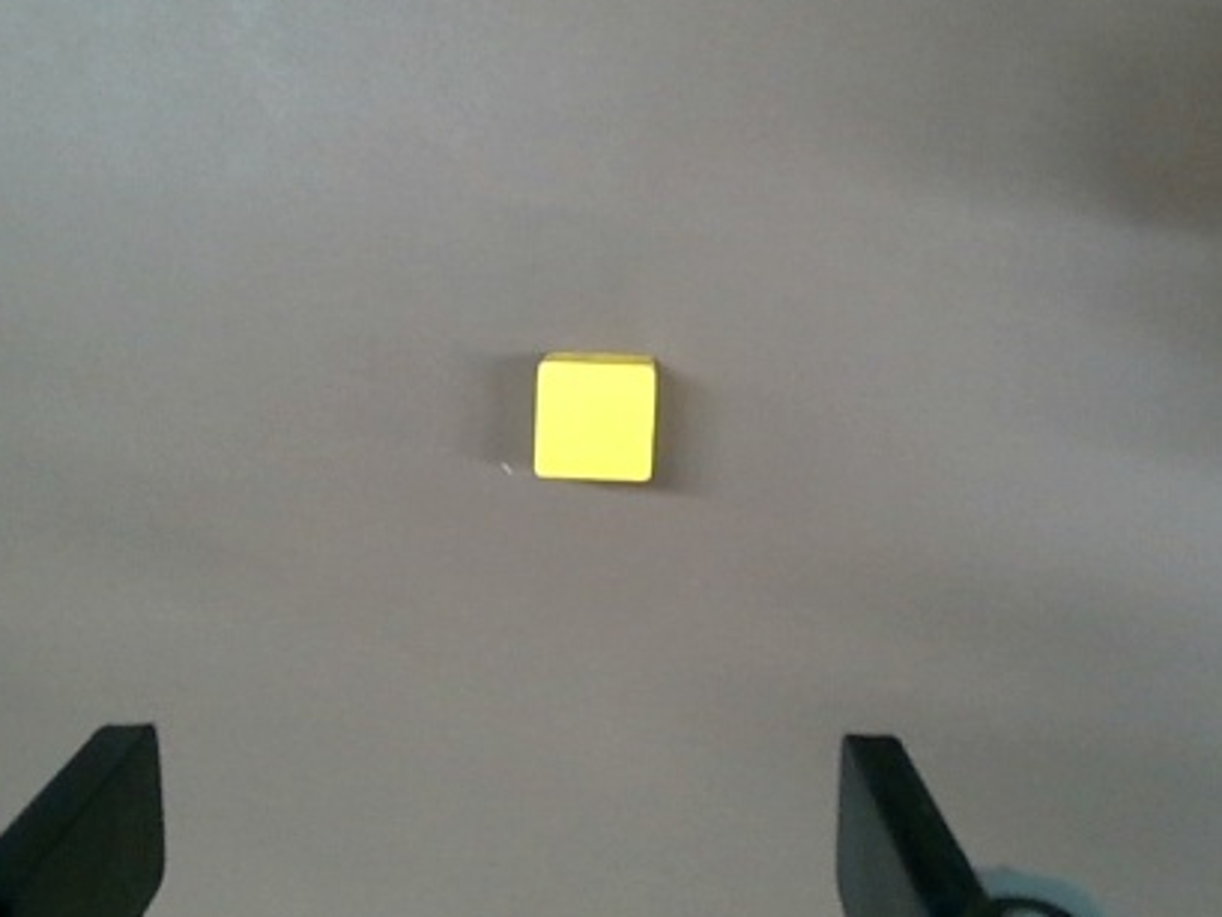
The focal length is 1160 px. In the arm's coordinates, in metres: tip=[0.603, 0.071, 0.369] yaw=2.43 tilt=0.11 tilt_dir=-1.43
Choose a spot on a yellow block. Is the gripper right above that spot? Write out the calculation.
Yellow block: pixel (596, 410)
Where the gripper would land: (620, 449)
Gap right in the picture ~ -0.010 m
Gap up in the picture ~ 0.016 m
Picture right, in the arm's axes = (cos(yaw), sin(yaw)) = (cos(2.43), sin(2.43)) = (-0.757, 0.653)
Picture up, in the arm's axes = (-sin(yaw), cos(yaw)) = (-0.653, -0.757)
Move = gap right * picture right + gap up * picture up = -0.010 * (-0.757, 0.653) + 0.016 * (-0.653, -0.757) = (-0.003, -0.019) m
New position = tip + move = (0.603, 0.071) + (-0.003, -0.019) = (0.600, 0.052) m
Length of the move = sqrt((-0.003)**2 + (-0.019)**2) = 0.019 m
Lined up (within 0.02 m)? 0.019 < 0.02, so yes
